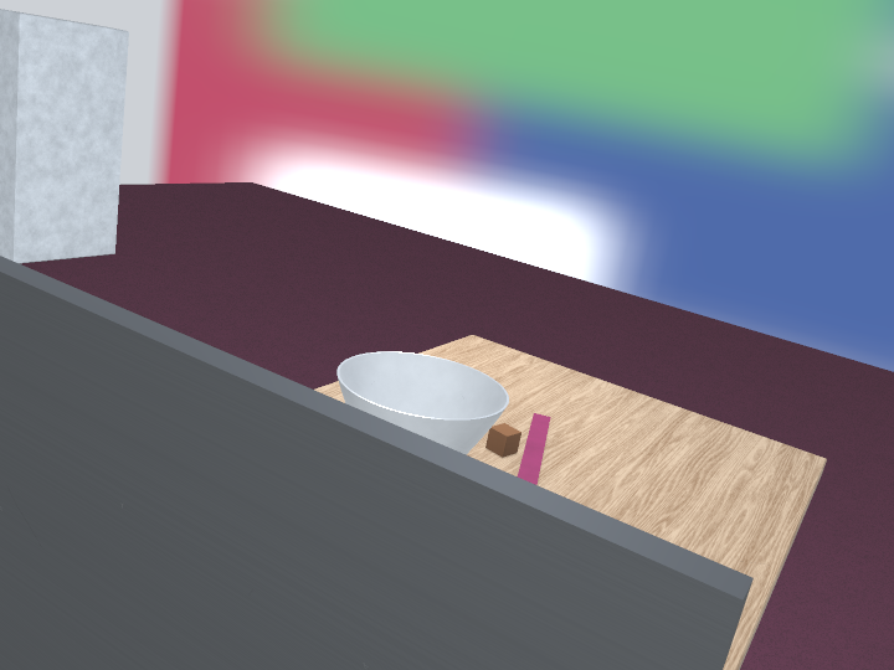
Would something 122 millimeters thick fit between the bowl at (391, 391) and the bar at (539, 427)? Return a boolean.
false
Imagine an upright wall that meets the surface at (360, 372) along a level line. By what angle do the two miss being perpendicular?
66 deg
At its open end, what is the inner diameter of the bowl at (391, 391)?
211 millimeters
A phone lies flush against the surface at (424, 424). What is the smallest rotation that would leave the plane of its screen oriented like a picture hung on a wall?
21 deg
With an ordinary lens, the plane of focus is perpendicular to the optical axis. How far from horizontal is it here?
73 deg
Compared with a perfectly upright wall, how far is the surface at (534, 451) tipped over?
90 deg
